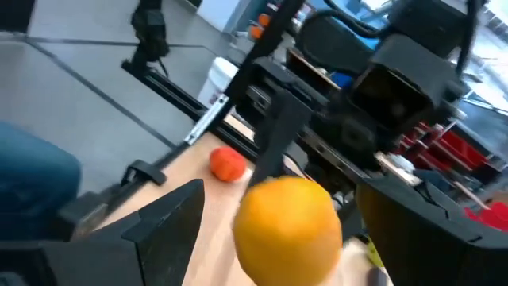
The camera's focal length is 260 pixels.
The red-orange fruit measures 78 millimeters across.
